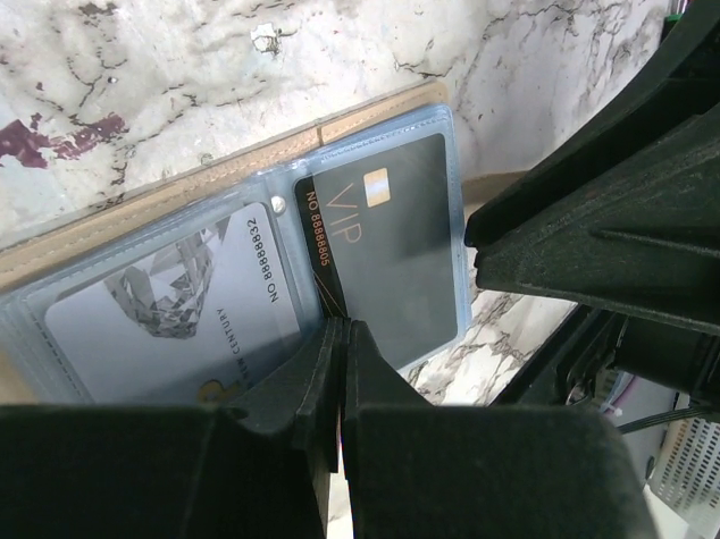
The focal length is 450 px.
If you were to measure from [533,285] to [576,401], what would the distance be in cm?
25.1

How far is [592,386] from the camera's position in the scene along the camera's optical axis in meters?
0.35

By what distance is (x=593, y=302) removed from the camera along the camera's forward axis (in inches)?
5.40

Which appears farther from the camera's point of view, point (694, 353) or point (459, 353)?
point (694, 353)

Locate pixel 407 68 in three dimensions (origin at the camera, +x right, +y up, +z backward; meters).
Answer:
(0.016, 0.068, -0.150)

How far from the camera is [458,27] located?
0.16 metres

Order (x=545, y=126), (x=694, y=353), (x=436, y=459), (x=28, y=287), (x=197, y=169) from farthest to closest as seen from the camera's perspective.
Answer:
(x=694, y=353) → (x=545, y=126) → (x=197, y=169) → (x=28, y=287) → (x=436, y=459)

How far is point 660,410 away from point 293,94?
25.41 inches

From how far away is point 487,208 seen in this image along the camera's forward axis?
6.16 inches

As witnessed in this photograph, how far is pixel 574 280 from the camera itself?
0.14 m

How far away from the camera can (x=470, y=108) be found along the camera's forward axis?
17.8 centimetres

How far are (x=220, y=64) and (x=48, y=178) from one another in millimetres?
47

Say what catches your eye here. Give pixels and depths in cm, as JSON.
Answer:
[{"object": "pale blue-grey plastic card", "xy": [178, 325], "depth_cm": 11.1}, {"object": "thin dark grey plastic card", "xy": [388, 258], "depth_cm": 15.3}]

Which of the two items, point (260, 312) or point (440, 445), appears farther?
point (260, 312)

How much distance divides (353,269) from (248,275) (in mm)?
37

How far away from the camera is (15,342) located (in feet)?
0.30

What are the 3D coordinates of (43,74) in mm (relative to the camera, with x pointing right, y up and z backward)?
(-62, 38, -87)

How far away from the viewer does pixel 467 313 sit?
191 millimetres
